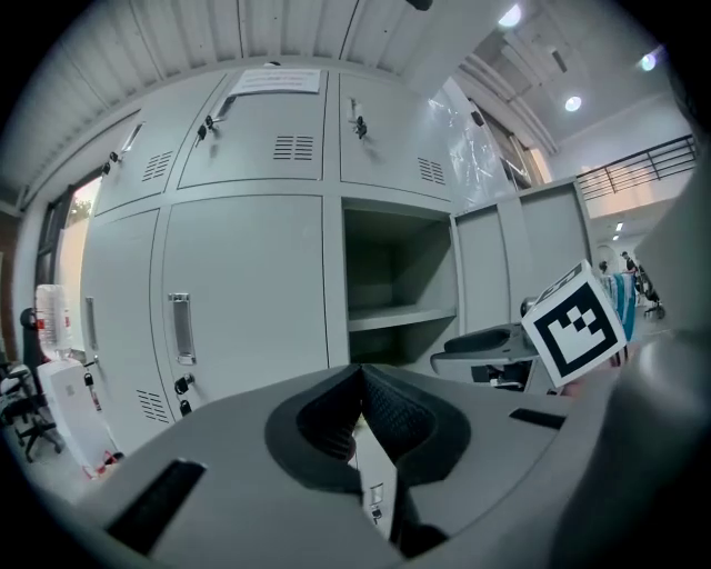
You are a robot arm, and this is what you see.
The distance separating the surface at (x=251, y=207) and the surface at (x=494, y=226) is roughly 41.4cm.
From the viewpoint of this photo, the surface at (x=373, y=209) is 28.3cm away.
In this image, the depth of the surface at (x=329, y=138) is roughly 25.0cm.
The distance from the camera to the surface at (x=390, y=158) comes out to 28.4cm.
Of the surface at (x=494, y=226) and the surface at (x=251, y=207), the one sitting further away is the surface at (x=494, y=226).
